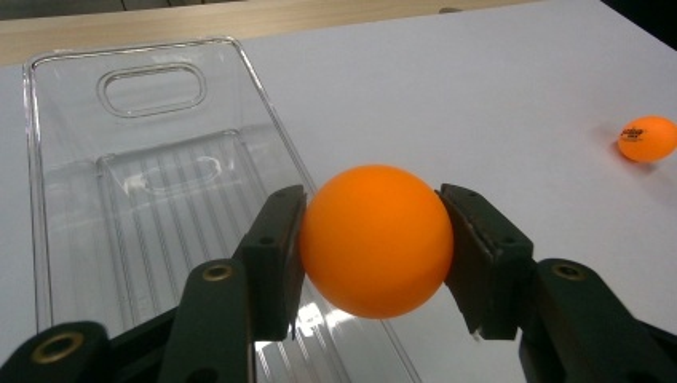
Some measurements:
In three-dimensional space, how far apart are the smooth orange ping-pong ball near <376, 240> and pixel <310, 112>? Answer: 21.8 cm
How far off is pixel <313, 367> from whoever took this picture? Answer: 17.1 cm
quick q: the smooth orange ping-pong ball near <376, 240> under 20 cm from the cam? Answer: yep
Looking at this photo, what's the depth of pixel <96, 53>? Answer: 16.9 cm
